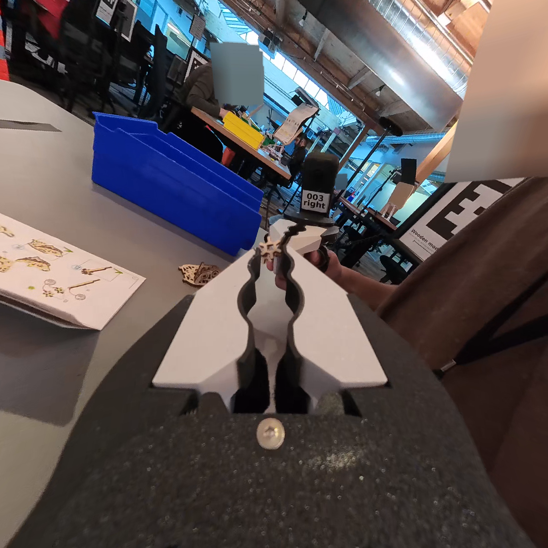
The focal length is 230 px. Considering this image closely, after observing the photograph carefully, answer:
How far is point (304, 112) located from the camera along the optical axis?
2.315 meters

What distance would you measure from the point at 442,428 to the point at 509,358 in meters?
0.248

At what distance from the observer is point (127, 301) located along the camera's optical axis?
0.243m

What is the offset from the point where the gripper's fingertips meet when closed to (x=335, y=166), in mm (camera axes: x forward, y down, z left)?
(141, -123, -79)

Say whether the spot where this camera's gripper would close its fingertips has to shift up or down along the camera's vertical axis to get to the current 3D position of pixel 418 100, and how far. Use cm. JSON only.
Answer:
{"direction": "up", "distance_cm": 260.8}

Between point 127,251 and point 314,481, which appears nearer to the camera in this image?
point 314,481

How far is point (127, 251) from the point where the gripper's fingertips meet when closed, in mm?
243

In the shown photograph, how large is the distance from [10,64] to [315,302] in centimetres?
377.6

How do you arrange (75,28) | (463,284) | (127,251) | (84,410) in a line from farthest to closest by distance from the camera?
(75,28) > (127,251) > (463,284) > (84,410)

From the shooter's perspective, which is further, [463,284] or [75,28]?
[75,28]

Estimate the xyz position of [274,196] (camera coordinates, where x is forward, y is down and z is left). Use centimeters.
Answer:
(483.3, -163.5, -1.5)

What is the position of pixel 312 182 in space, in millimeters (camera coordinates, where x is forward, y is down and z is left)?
(315, -125, -53)

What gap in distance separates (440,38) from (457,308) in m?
4.111

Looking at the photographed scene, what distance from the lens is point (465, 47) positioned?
120.82 inches

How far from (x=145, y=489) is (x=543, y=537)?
0.894 ft

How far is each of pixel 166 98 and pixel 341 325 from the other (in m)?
2.349

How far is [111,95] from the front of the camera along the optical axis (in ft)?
10.565

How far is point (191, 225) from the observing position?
0.421 m

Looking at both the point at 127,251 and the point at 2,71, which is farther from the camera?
the point at 2,71

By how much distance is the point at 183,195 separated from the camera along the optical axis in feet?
1.270

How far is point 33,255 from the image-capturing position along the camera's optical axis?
22.2 cm

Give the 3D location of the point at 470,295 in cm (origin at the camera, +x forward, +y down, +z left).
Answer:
(25.6, 2.4, -21.8)

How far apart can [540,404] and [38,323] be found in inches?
16.09

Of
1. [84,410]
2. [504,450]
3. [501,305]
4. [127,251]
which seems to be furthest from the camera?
[127,251]

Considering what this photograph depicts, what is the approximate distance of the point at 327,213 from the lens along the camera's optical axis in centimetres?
33.8

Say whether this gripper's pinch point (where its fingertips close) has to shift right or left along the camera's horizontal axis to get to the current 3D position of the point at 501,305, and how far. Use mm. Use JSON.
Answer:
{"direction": "right", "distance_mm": 228}

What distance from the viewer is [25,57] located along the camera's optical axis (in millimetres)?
2251
